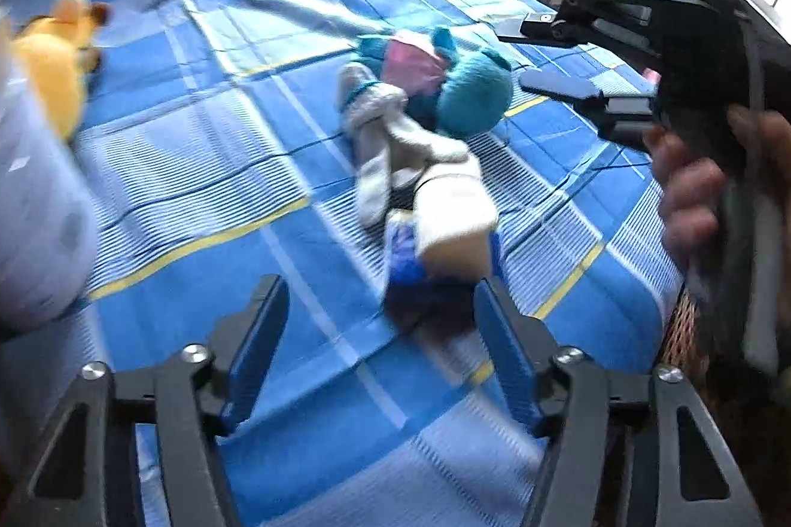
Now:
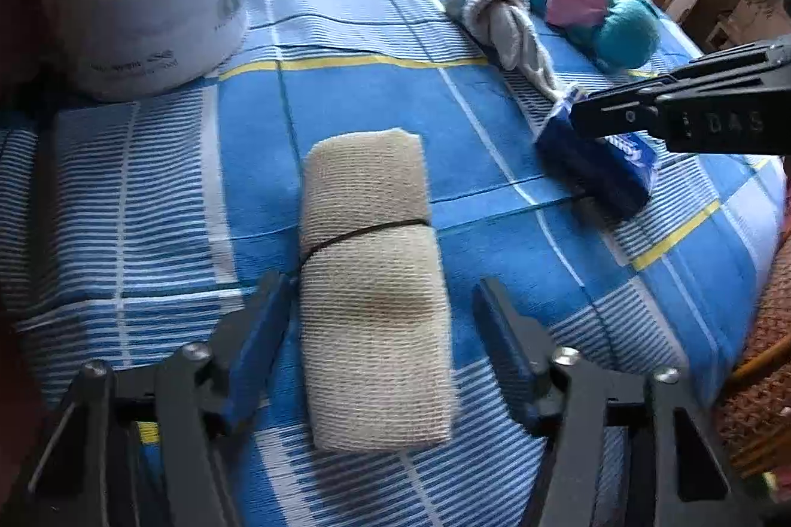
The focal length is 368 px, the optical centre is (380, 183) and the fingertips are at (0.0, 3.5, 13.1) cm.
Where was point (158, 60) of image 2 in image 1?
[45, 302]
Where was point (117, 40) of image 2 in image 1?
[12, 302]
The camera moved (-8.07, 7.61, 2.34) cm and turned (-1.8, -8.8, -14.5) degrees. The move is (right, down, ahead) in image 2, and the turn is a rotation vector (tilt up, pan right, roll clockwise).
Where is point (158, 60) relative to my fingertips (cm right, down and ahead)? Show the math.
Match in image 1: (45, 302)
Lens distortion: too large to triangulate
Depth by eye ≈ 14.6 cm
Right of the camera ≈ -10.6 cm
Down from the camera ≈ -5.9 cm
Offset = (right, down, depth) - fingertips = (-10.6, -5.9, 14.6) - (0.0, 3.5, 13.1) = (-10.6, -9.4, 1.5) cm
Would the fingertips close on that exact spot? no
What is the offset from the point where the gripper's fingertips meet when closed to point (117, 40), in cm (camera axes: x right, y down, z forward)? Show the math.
Match in image 1: (12, 302)
Lens distortion: too large to triangulate
Depth by eye ≈ 12.6 cm
Right of the camera ≈ -11.9 cm
Down from the camera ≈ -6.5 cm
Offset = (right, down, depth) - fingertips = (-11.9, -6.5, 12.6) - (0.0, 3.5, 13.1) = (-11.9, -10.0, -0.5) cm
Would the fingertips close on that exact spot? no
